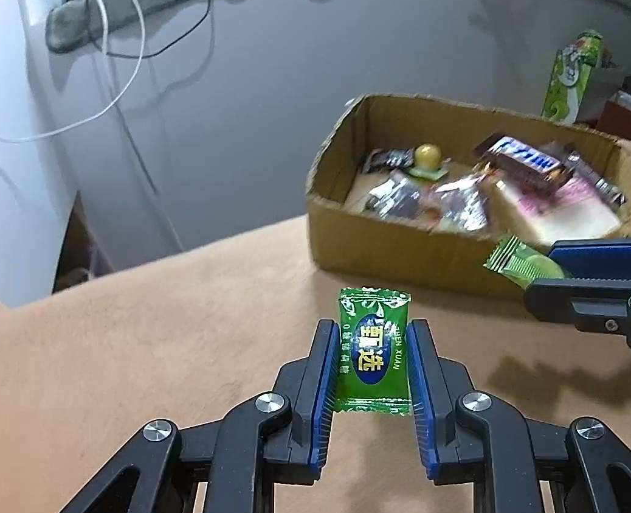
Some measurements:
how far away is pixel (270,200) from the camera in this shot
76.2 centimetres.
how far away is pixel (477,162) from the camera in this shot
32.6 centimetres.
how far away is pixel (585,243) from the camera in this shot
12.9 centimetres.
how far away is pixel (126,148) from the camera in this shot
58.8 centimetres.
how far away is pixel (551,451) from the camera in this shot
6.0 centimetres.
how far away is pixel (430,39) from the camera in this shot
60.5 centimetres.
